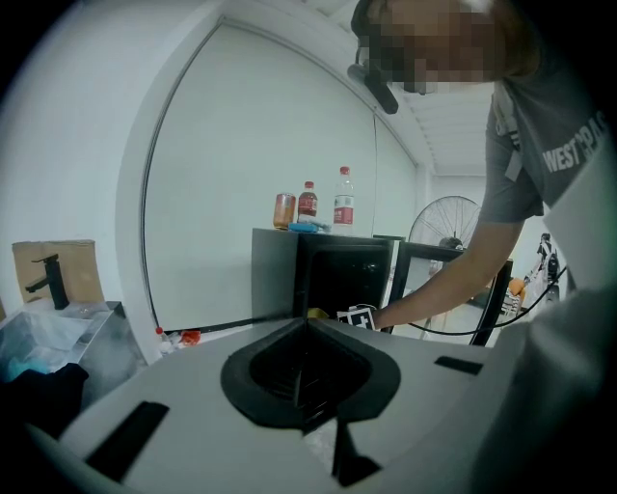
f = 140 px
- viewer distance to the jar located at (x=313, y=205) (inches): 17.2
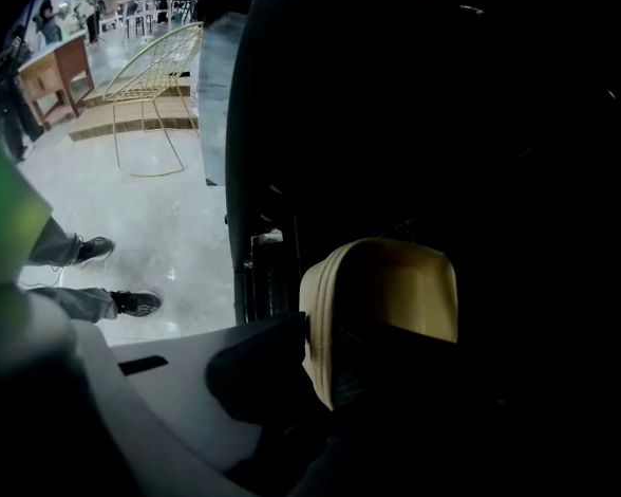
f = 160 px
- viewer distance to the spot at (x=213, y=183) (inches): 30.4
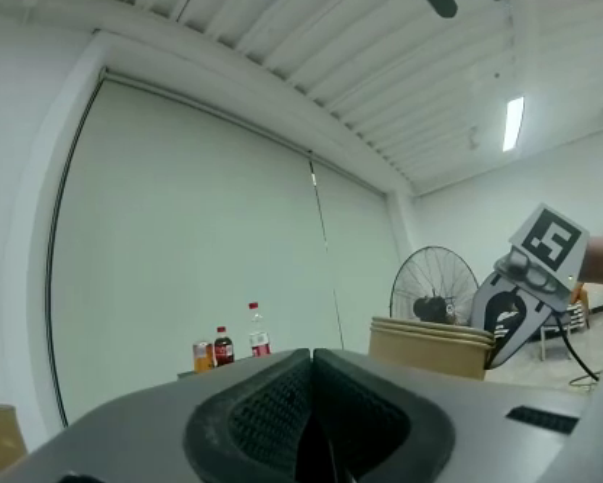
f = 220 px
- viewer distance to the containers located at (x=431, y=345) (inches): 8.4
